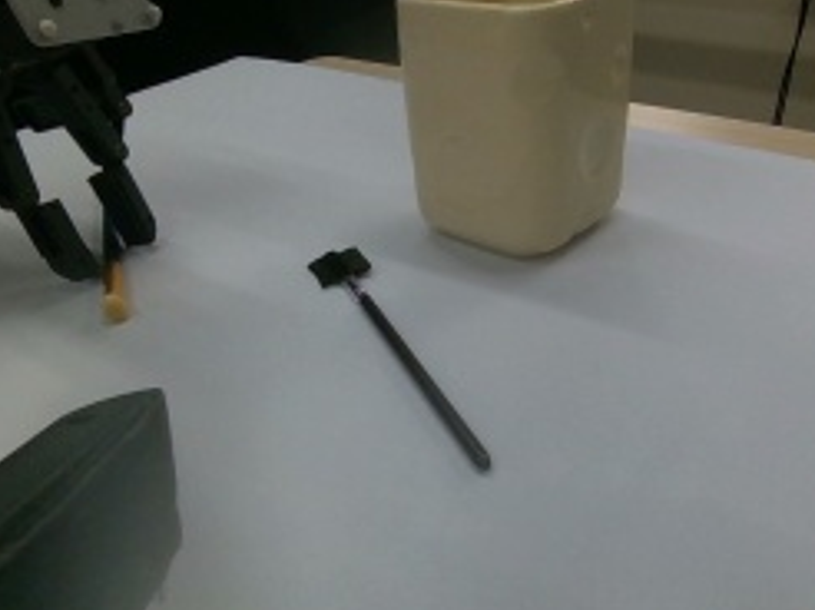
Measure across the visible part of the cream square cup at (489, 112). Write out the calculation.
Actual size: about 9.8 cm
Edges: (409, 112), (627, 112)
Size in pixels = 627 - 409 = 218 px
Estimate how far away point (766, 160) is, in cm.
40.5
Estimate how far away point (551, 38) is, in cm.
27.2
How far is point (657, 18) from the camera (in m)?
1.452
